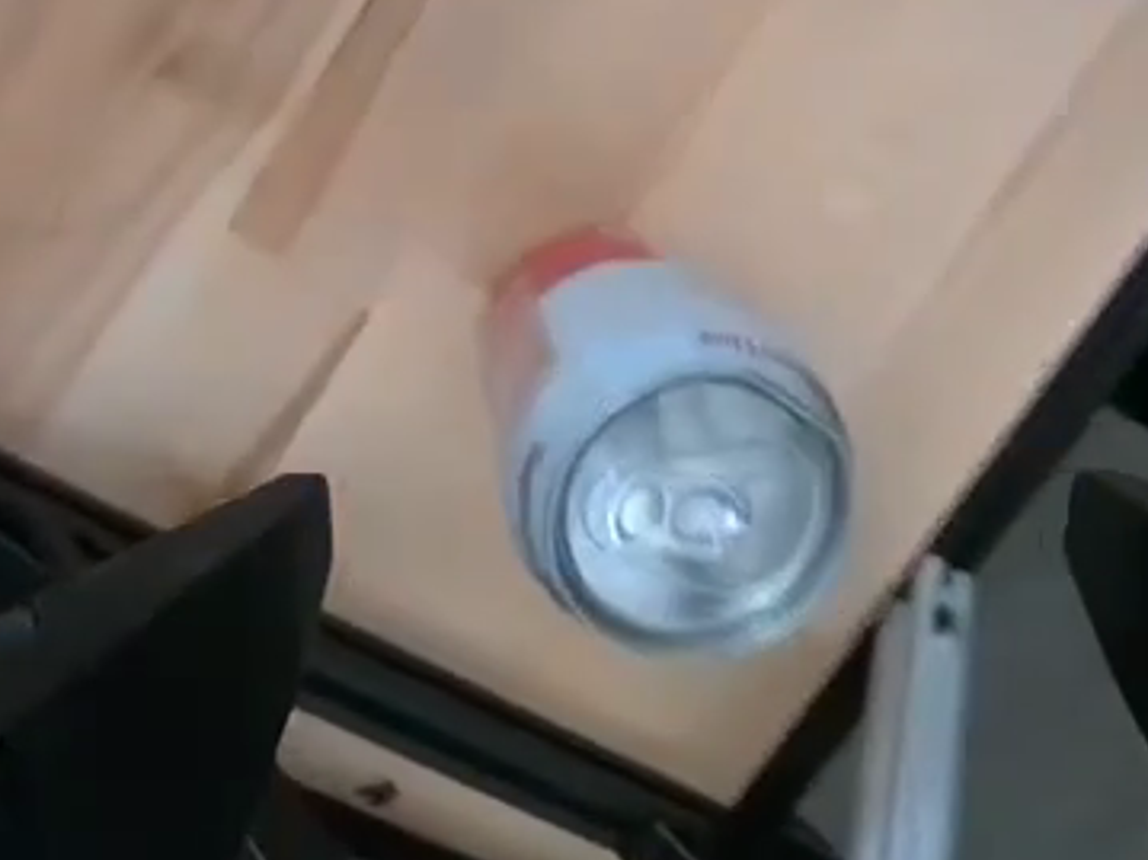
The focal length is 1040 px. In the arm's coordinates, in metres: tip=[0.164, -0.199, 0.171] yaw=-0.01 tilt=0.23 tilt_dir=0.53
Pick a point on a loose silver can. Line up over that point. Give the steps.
Loose silver can: pixel (673, 477)
Going straight down, the gripper lands at: (580, 339)
Offset right in the picture ~ 0.013 m
Offset up in the picture ~ -0.022 m
Picture right, in the arm's axes = (cos(yaw), sin(yaw)) = (cos(-0.01), sin(-0.01)) = (1.000, -0.010)
Picture up, in the arm's axes = (-sin(yaw), cos(yaw)) = (0.010, 1.000)
Move = offset right * picture right + offset up * picture up = 0.013 * (1.000, -0.010) + (-0.022) * (0.010, 1.000) = (0.013, -0.022) m
Target = tip + move = (0.164, -0.199) + (0.013, -0.022) = (0.177, -0.221) m
Distance to move = sqrt(0.013**2 + (-0.022)**2) = 0.026 m
Lined up before the move (within 0.02 m)? 0.026 >= 0.02, so no
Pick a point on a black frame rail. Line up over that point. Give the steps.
Black frame rail: pixel (1092, 375)
Going straight down, the gripper lands at: (580, 339)
Offset right in the picture ~ 0.185 m
Offset up in the picture ~ -0.045 m
Picture right, in the arm's axes = (cos(yaw), sin(yaw)) = (cos(-0.01), sin(-0.01)) = (1.000, -0.010)
Picture up, in the arm's axes = (-sin(yaw), cos(yaw)) = (0.010, 1.000)
Move = offset right * picture right + offset up * picture up = 0.185 * (1.000, -0.010) + (-0.045) * (0.010, 1.000) = (0.185, -0.047) m
Target = tip + move = (0.164, -0.199) + (0.185, -0.047) = (0.349, -0.246) m
Distance to move = sqrt(0.185**2 + (-0.047)**2) = 0.191 m
Lined up before the move (within 0.02 m)? 0.191 >= 0.02, so no
